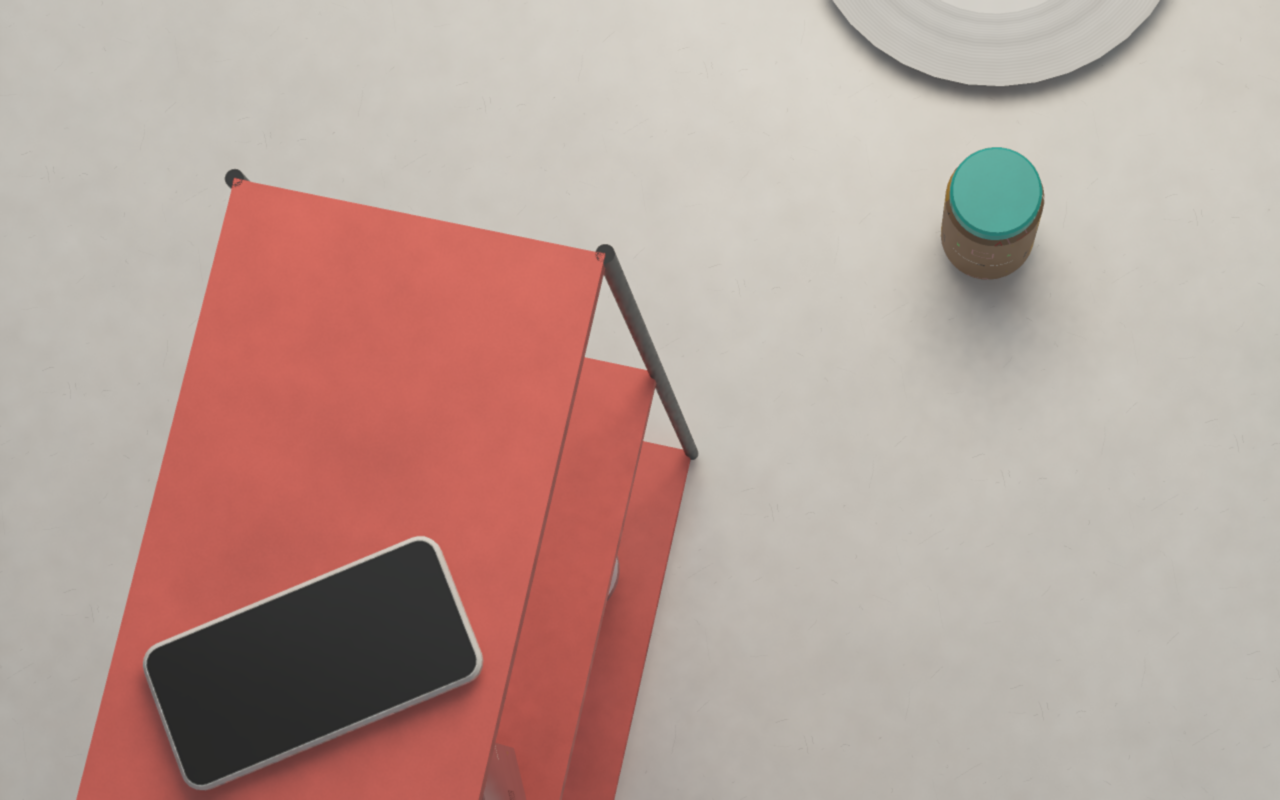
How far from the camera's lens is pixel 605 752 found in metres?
1.755

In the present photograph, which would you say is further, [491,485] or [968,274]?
[968,274]

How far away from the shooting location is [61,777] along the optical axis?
1795 mm

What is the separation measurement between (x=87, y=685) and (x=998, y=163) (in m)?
0.713

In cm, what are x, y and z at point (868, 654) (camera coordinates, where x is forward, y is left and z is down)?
(176.3, -15.4, 17.1)

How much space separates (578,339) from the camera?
118.6cm

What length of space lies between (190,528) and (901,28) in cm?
80.6

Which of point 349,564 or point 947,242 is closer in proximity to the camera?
point 349,564

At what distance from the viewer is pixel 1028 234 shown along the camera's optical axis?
5.561ft

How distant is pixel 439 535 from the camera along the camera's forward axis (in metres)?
1.176

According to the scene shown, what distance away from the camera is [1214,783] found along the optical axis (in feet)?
5.674

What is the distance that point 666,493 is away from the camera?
1.781 m

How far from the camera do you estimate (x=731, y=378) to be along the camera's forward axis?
1.802 meters

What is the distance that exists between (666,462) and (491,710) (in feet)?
2.087

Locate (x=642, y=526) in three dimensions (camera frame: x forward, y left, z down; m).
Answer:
(1.779, -0.002, 0.086)

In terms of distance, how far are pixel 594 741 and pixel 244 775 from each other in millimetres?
612
